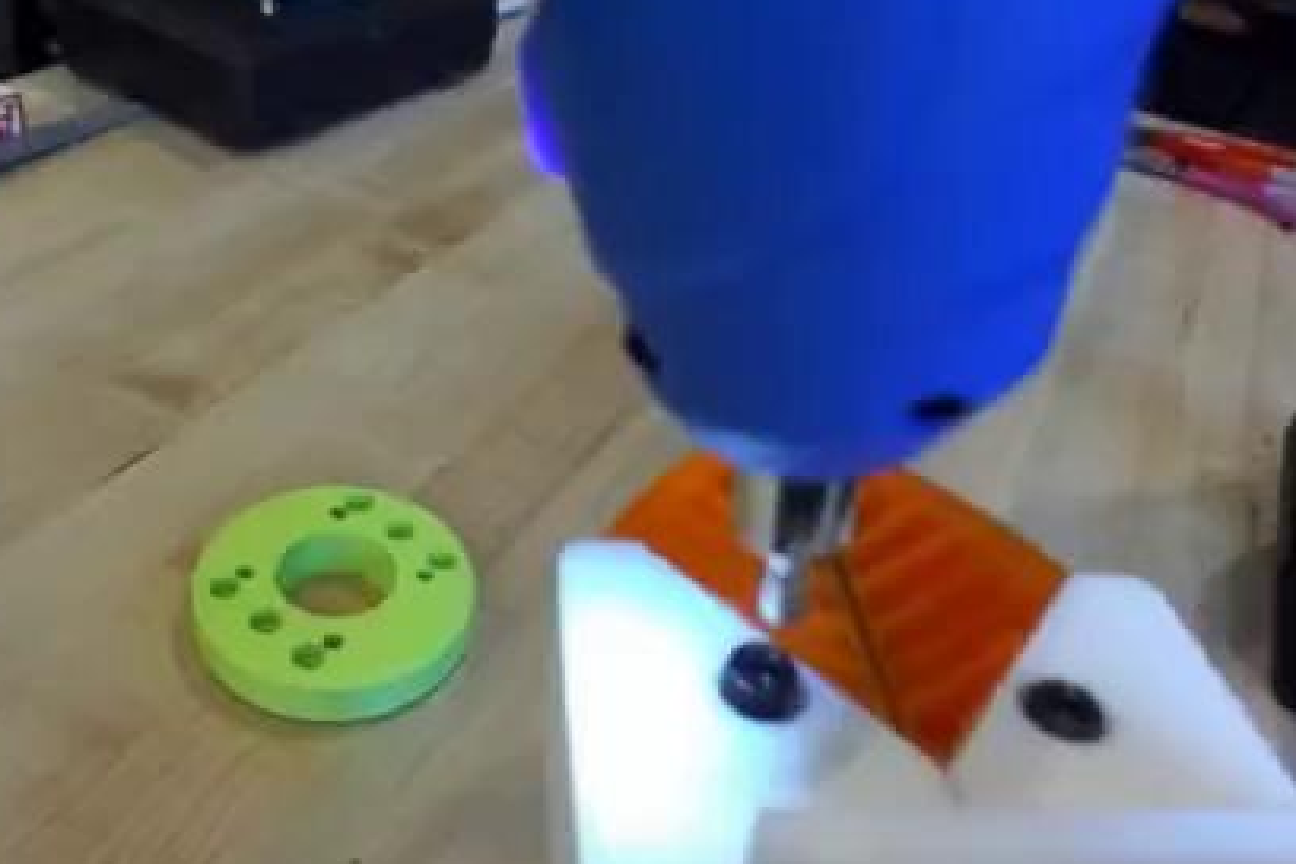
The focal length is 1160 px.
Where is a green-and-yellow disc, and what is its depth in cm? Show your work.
Pixel: (335, 582)
Opposite edges: (192, 603), (474, 603)
Span in pixels = 474 - 192 = 282 px
Physical span ≈ 8.6 cm
Depth = focal length × physical span / span in pixels = 1160 × 8.6 / 282 = 35.4 cm
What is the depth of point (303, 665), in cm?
34.4
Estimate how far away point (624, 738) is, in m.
0.109
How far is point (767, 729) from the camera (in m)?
0.110
